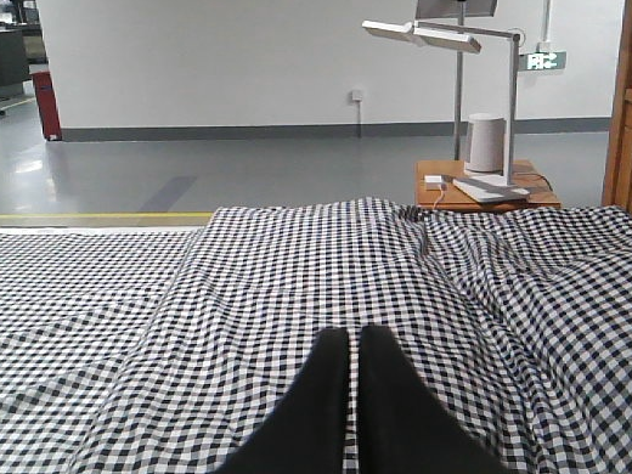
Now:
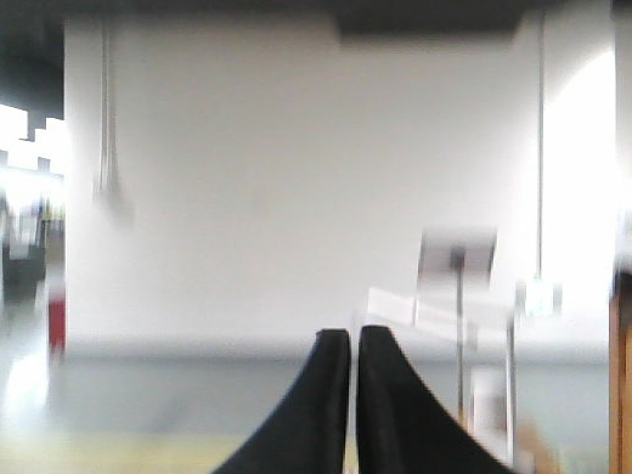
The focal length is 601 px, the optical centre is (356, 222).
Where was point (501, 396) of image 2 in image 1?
[499, 124]
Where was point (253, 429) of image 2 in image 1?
[256, 192]
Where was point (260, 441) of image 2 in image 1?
on the gripper
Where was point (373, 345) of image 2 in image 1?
on the gripper
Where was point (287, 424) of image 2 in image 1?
on the gripper
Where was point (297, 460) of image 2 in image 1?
on the gripper
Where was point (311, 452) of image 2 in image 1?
on the gripper
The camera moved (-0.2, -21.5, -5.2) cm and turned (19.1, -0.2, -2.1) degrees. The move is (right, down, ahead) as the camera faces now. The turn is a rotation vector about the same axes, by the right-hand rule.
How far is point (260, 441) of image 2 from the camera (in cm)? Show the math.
In image 1: it moves with the camera, so can't triangulate
Depth ≈ 7.7 cm
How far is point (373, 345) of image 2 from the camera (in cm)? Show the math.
In image 1: it moves with the camera, so can't triangulate
Depth ≈ 10.6 cm
